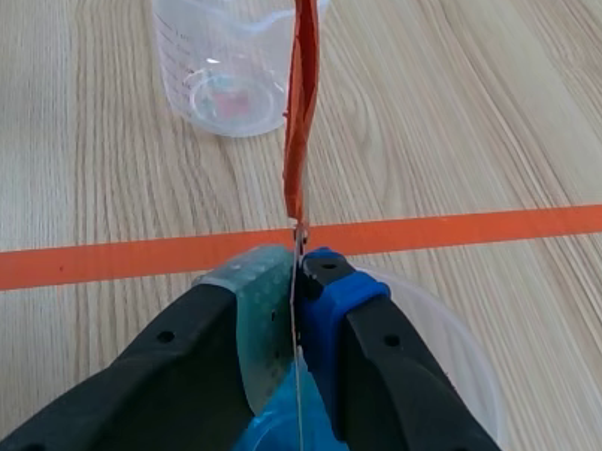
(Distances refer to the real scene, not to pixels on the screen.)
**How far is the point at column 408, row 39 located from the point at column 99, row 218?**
roughly 24.7 centimeters

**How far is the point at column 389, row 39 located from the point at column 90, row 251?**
roughly 25.0 centimeters

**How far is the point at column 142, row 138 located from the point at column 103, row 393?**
roughly 26.6 centimeters

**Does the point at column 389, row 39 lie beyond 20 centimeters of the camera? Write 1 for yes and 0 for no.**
1

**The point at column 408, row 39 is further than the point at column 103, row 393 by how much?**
roughly 33.9 centimeters

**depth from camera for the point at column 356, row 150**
roughly 34.2 centimeters

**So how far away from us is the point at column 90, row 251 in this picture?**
roughly 27.9 centimeters

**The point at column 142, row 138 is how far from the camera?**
roughly 32.5 centimeters

